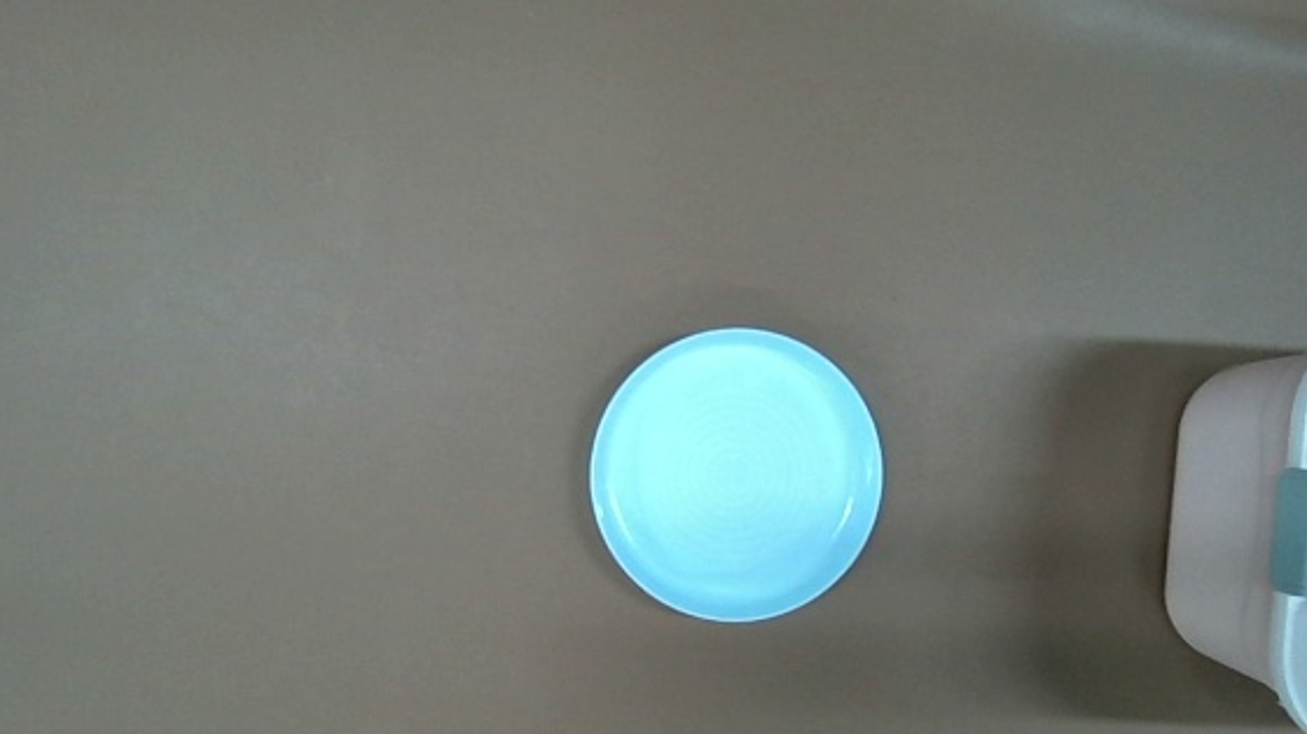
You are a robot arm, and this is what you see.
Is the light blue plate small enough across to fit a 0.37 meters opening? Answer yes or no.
yes
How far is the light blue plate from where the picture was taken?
0.584 meters
